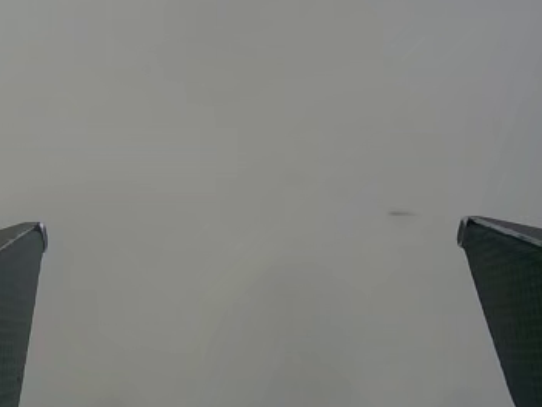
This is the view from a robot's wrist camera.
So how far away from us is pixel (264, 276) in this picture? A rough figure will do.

0.13 m

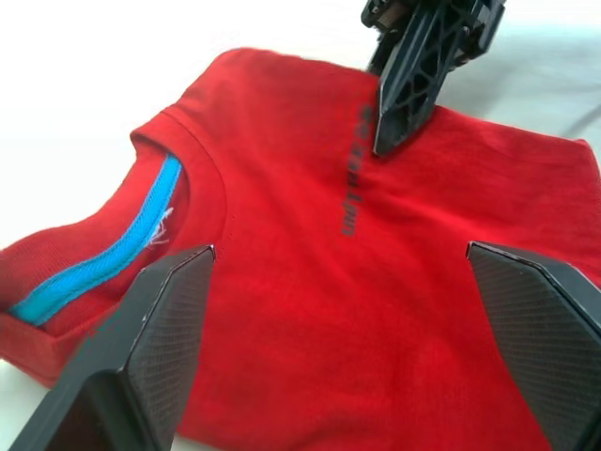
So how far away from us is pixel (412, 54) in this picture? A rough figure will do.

0.17 m

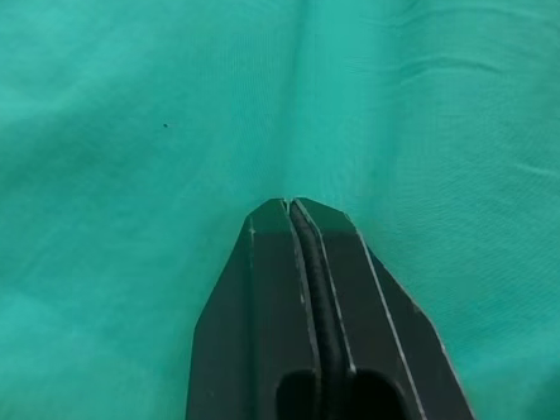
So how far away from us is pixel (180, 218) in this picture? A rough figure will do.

0.09 m

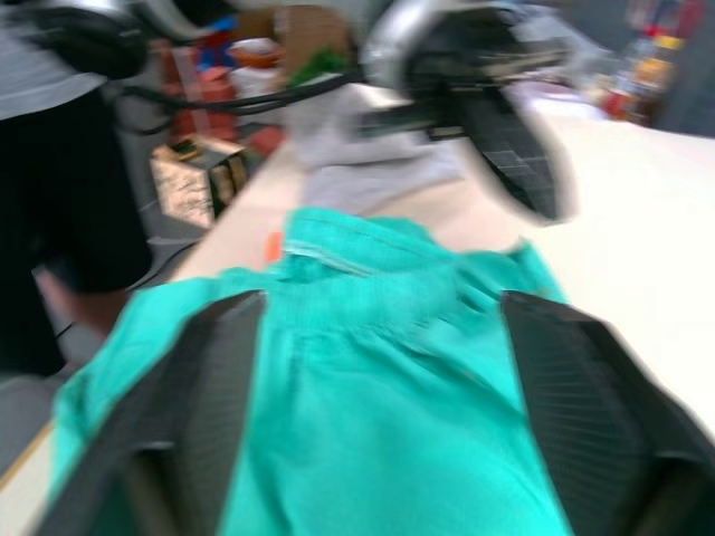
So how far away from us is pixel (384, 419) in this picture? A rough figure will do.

0.19 m

